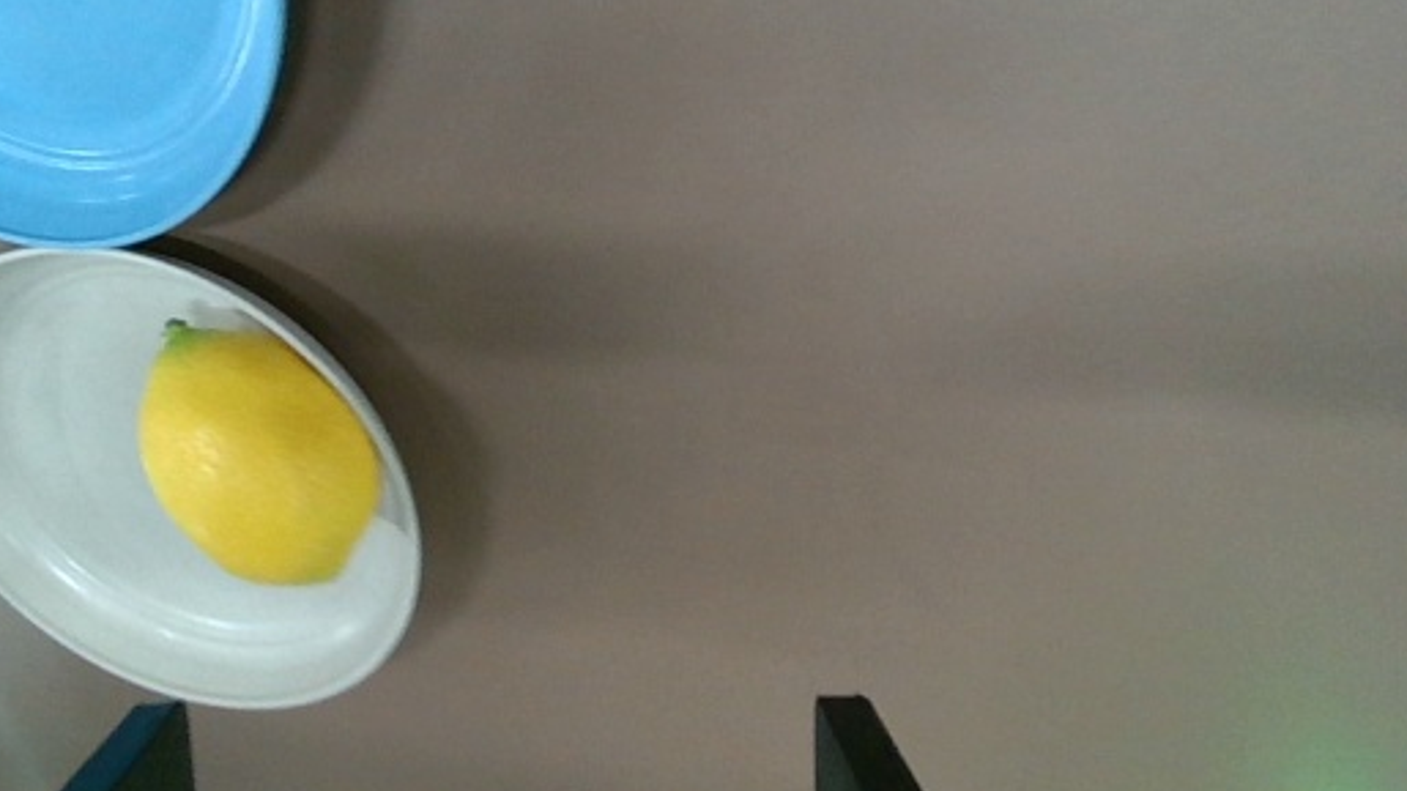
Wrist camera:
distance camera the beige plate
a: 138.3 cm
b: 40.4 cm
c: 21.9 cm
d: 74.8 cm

b

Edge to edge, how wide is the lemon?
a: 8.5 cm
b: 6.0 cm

a

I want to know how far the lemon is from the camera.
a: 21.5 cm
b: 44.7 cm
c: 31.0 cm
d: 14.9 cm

c

